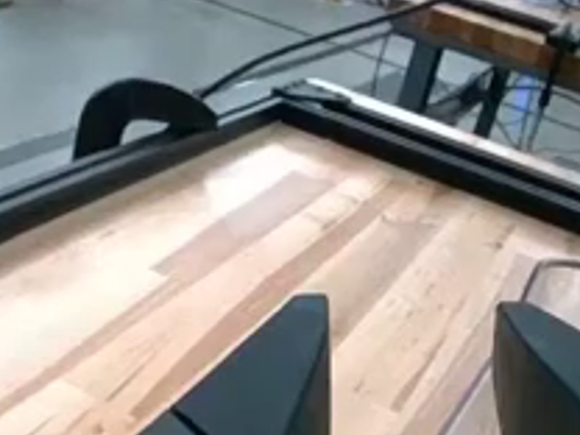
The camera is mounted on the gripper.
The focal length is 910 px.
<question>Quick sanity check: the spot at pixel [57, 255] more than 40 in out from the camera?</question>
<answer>No</answer>
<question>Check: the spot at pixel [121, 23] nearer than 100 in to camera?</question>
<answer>No</answer>
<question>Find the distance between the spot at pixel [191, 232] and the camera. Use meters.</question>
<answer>About 0.567 m</answer>
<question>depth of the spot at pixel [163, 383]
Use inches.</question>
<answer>About 16.3 in</answer>
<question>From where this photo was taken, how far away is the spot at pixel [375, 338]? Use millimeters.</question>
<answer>About 499 mm</answer>
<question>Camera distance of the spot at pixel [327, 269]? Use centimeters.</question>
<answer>About 56.6 cm</answer>
